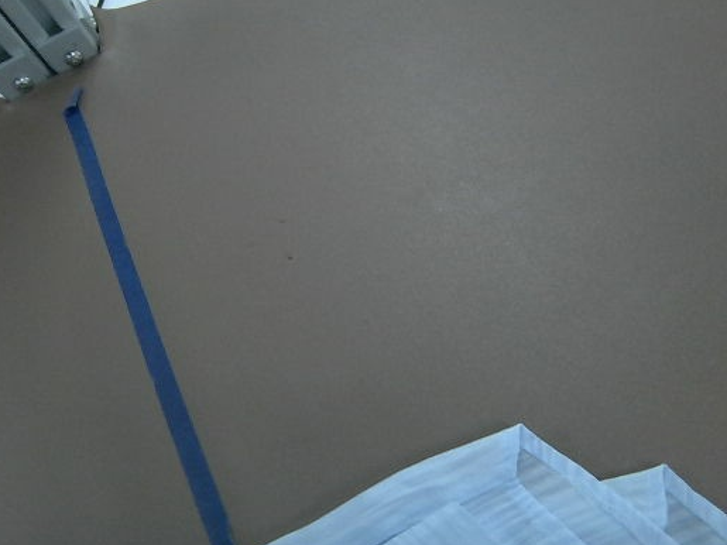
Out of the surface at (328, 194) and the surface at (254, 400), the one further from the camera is the surface at (328, 194).
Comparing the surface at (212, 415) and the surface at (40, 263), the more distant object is the surface at (40, 263).
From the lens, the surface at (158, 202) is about 33.5 cm away.
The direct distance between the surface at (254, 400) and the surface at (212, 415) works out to 1.9 cm.
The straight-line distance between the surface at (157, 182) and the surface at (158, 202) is 1.3 cm.
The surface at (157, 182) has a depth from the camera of 34.2 cm.
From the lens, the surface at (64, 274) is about 32.6 cm away.
